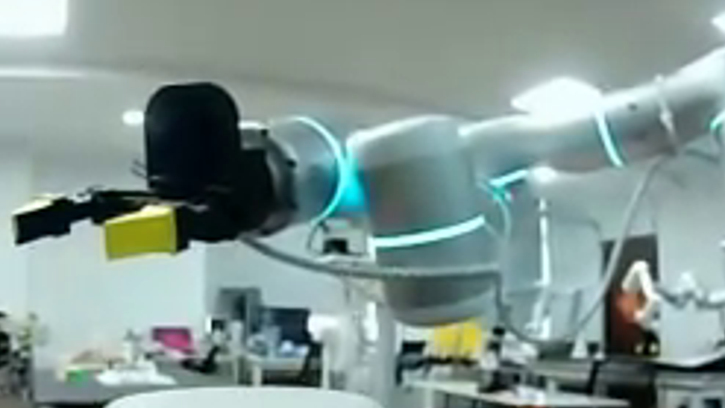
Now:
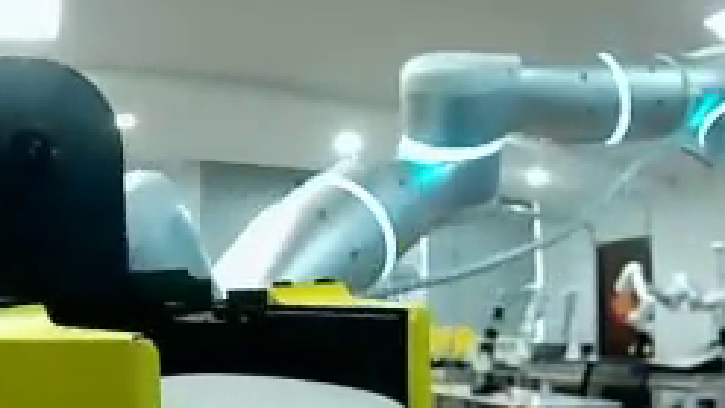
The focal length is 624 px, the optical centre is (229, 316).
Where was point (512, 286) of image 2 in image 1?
[519, 283]
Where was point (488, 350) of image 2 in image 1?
[495, 348]
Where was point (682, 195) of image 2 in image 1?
[690, 193]
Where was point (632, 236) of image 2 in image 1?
[639, 234]
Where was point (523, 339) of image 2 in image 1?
[530, 336]
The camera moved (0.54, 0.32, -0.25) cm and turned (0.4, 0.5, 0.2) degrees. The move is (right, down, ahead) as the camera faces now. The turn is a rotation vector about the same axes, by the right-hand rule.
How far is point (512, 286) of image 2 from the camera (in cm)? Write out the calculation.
Same point in image 1: (519, 283)
Lens distortion: too large to triangulate
Depth by eye ≈ 449.8 cm
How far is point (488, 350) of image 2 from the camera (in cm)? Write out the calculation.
Same point in image 1: (495, 348)
Lens distortion: too large to triangulate
Depth by eye ≈ 408.8 cm
